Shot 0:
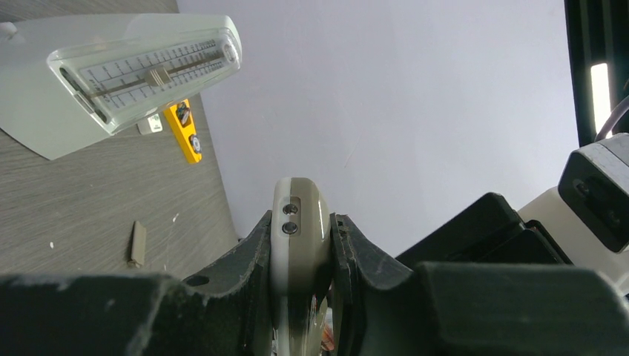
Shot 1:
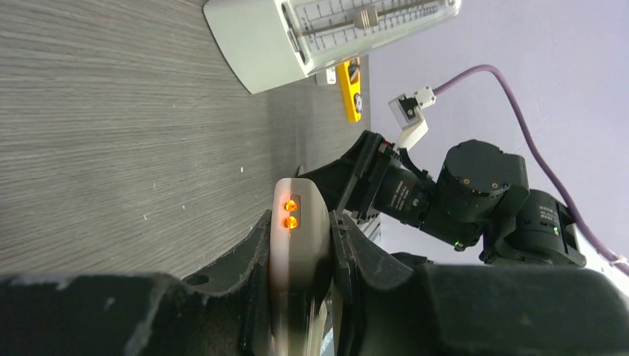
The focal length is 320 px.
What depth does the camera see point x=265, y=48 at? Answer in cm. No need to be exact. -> 28
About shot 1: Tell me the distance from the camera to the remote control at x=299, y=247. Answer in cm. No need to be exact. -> 11
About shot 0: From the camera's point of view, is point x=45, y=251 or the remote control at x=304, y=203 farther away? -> point x=45, y=251
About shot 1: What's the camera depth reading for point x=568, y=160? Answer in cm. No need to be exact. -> 67
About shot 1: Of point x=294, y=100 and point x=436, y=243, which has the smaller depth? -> point x=294, y=100
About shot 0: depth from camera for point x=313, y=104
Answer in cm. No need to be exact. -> 81
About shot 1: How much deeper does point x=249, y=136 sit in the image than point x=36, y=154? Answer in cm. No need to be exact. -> 17
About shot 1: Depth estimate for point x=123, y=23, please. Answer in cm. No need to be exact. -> 20
